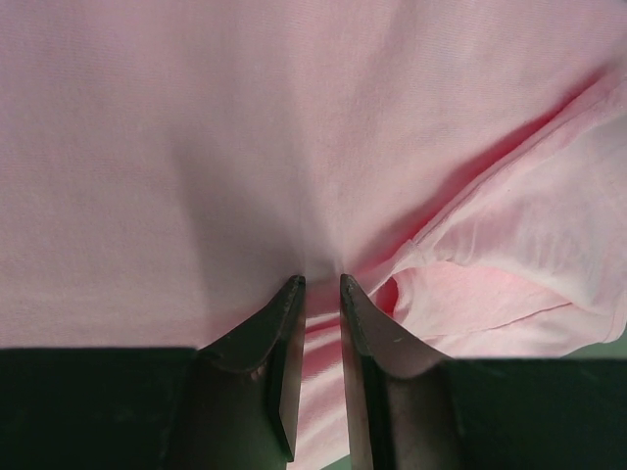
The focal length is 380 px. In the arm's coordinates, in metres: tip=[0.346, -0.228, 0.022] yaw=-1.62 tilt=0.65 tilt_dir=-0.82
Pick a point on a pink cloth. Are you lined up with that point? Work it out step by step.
Pink cloth: pixel (203, 151)
Spot straight below the gripper: (320, 284)
Error right in the image ≈ -0.039 m
Error up in the image ≈ 0.056 m
Image right, in the arm's axes = (cos(yaw), sin(yaw)) = (cos(-1.62), sin(-1.62)) = (-0.049, -0.999)
Image up, in the arm's axes = (-sin(yaw), cos(yaw)) = (0.999, -0.049)
Move = error right · image right + error up · image up = -0.039 · (-0.049, -0.999) + 0.056 · (0.999, -0.049) = (0.058, 0.036) m
New position = tip + move = (0.346, -0.228) + (0.058, 0.036) = (0.404, -0.192) m
Distance to move = √(0.058² + 0.036²) = 0.068 m
Lined up (within 0.02 m)? 0.068 ≥ 0.02, so no
